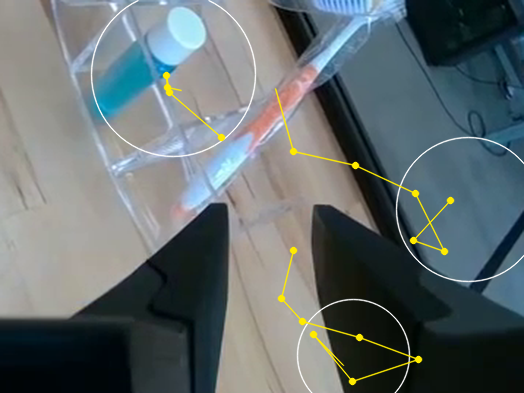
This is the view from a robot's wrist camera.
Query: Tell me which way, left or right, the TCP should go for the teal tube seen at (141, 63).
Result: left
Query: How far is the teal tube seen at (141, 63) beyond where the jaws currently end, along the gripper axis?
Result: around 14.7 cm
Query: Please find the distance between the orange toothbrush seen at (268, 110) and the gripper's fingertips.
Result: around 15.6 cm
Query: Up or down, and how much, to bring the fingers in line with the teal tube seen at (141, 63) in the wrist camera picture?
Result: 0.8 cm up
